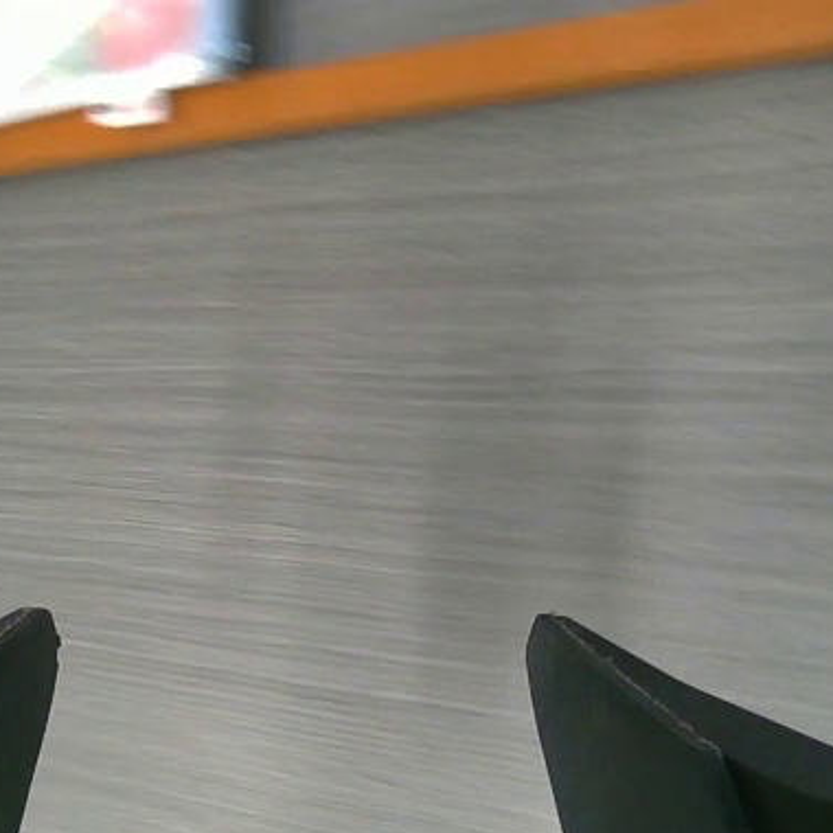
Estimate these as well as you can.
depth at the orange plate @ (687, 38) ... 258 millimeters
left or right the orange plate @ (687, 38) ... right
